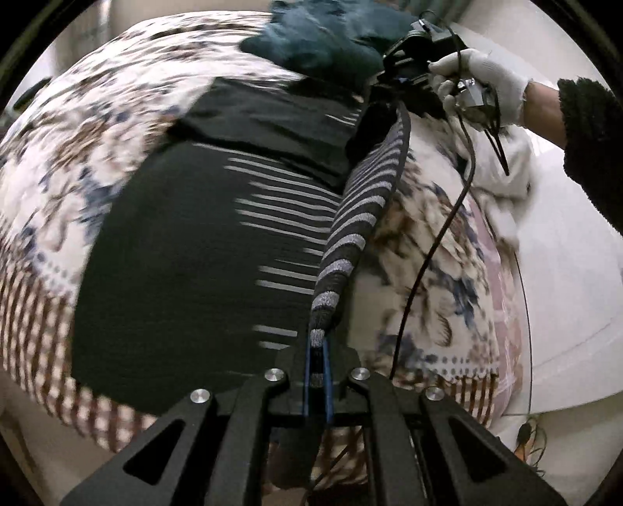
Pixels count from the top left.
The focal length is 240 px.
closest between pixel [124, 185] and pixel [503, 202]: Pixel [124, 185]
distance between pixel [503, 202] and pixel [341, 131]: 50.4 cm
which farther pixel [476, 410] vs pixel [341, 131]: Pixel [341, 131]
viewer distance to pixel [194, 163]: 30.6 cm
